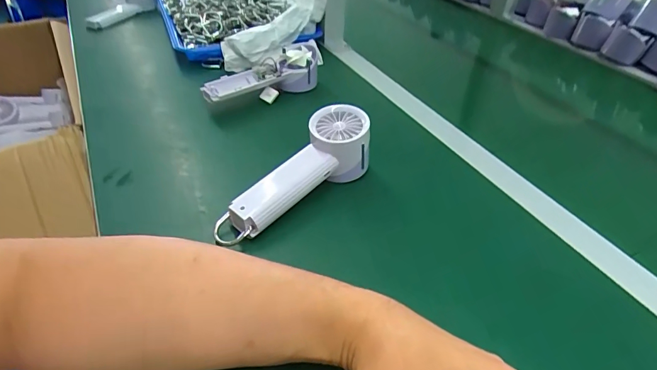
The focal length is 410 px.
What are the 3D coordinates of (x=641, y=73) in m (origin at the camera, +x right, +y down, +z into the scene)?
(0.536, -0.191, 0.697)

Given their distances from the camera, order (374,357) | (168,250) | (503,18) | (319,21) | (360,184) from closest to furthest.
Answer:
(374,357) → (168,250) → (360,184) → (319,21) → (503,18)

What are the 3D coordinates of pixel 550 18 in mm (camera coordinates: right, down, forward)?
(442, -331, 811)

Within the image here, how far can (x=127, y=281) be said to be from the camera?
0.864 feet

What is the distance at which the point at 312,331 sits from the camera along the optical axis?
0.245m

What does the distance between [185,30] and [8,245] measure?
52.3 centimetres

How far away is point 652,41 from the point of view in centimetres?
69.1

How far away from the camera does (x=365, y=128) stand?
0.416m

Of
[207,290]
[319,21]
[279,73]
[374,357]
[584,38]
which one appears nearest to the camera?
[374,357]

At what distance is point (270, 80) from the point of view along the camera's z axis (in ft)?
1.828

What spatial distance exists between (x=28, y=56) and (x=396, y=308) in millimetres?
902

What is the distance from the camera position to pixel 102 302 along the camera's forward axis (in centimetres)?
26.1

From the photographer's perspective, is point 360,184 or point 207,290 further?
point 360,184

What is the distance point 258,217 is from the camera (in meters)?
0.376

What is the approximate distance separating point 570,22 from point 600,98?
0.160 meters

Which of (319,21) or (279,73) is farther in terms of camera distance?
(319,21)

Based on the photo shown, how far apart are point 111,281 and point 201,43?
510 mm

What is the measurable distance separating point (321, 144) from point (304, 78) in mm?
193

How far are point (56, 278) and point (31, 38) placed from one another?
73.8 cm

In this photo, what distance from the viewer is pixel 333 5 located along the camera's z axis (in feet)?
2.192

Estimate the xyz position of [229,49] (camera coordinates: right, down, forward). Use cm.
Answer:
(-15.2, -20.8, 62.4)

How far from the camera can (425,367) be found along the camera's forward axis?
0.214 meters

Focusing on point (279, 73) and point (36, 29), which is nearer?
point (279, 73)
